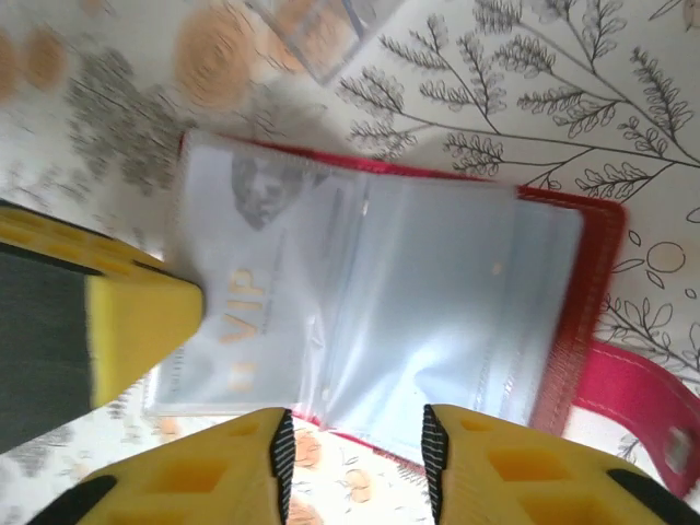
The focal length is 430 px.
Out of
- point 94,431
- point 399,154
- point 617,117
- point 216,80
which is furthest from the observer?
point 94,431

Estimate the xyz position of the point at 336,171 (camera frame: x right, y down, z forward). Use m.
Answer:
(-0.006, -0.032, 0.150)

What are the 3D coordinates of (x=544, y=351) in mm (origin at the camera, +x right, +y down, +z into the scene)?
(60, 28, 134)

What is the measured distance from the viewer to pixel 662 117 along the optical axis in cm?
11.6

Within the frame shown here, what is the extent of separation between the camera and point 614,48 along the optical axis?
0.118 meters

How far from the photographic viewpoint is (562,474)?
6.5 cm

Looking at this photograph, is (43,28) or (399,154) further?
(43,28)

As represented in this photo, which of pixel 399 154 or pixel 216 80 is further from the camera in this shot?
pixel 216 80

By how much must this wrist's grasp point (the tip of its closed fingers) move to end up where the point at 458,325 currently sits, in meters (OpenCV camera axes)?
(0.033, -0.015, 0.046)

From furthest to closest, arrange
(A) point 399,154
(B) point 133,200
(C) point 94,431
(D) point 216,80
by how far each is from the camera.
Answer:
1. (C) point 94,431
2. (B) point 133,200
3. (D) point 216,80
4. (A) point 399,154

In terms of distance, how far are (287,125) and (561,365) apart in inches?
4.97

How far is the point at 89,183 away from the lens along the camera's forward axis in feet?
0.675

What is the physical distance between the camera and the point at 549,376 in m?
0.134

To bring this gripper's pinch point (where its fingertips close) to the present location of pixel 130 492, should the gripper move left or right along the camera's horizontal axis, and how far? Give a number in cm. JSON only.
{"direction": "left", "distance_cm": 3.3}

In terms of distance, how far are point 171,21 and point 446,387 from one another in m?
0.181

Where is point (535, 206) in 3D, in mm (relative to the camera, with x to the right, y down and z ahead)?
(55, -17, 130)

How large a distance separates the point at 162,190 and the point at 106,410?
121 millimetres

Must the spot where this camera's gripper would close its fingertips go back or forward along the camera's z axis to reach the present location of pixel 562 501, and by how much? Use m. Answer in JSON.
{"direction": "back", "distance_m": 0.035}

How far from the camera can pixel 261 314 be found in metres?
0.148

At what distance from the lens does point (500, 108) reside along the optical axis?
0.432 ft

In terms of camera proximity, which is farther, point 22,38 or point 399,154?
point 22,38

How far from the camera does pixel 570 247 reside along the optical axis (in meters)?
0.127

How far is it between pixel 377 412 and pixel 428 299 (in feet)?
0.150

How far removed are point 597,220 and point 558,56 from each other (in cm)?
4.9

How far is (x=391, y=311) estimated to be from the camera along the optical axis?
0.146 metres

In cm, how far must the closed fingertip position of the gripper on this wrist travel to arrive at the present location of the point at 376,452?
7.8
